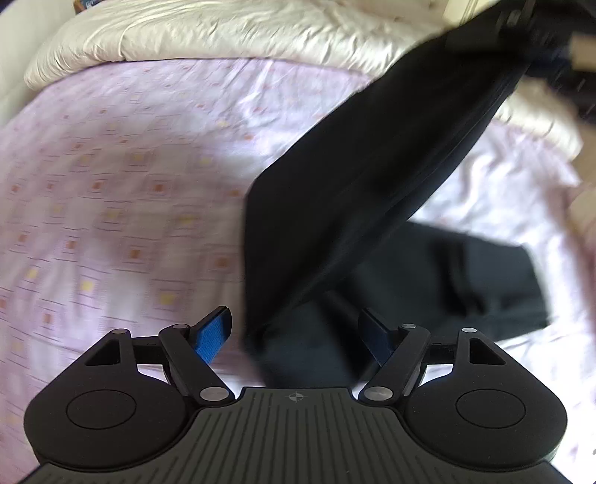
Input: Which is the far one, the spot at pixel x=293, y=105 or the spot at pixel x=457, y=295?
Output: the spot at pixel x=293, y=105
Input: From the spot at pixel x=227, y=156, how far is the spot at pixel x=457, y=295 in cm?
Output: 29.8 cm
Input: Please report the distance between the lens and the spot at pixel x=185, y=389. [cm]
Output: 6.3 cm
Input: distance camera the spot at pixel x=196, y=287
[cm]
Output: 22.9 cm
